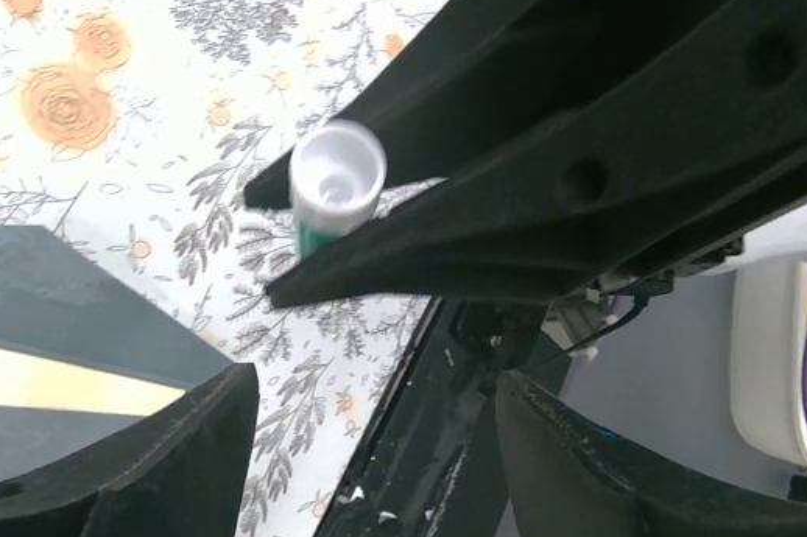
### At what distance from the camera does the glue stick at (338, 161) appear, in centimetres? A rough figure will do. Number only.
13

